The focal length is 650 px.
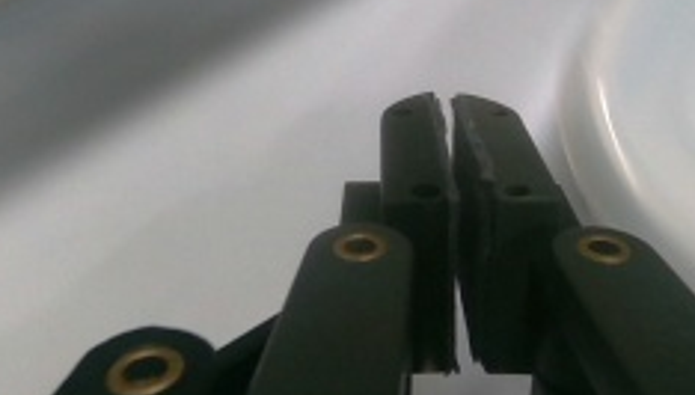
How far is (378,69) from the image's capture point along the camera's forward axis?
162 mm

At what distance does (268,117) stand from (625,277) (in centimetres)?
10.2

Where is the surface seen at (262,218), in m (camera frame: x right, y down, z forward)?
(-0.018, 0.004, 0.144)

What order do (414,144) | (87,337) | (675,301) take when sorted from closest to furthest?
(675,301), (414,144), (87,337)

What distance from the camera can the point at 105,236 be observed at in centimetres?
14.0

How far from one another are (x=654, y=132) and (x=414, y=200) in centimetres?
10.4

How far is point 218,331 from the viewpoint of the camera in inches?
5.24

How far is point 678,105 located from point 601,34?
1.13 inches

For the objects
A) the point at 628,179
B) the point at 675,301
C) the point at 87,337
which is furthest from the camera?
the point at 628,179

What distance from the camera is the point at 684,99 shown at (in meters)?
0.165

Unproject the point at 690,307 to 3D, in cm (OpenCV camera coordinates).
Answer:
(3.6, 1.1, 6.5)

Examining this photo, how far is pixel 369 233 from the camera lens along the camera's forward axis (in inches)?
3.20

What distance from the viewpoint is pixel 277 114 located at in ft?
0.509

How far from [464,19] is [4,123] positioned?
0.115m

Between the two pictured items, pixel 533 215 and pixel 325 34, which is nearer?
pixel 533 215

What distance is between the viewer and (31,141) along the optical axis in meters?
0.148

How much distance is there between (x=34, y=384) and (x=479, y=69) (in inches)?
4.76

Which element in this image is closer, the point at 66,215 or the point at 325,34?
the point at 66,215

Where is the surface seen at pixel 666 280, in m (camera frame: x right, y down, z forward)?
(0.036, 0.009, 0.069)

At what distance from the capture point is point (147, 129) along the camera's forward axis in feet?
0.496

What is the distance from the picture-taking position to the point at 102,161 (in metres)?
0.147

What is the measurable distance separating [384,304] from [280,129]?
91mm

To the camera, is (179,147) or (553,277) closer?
(553,277)
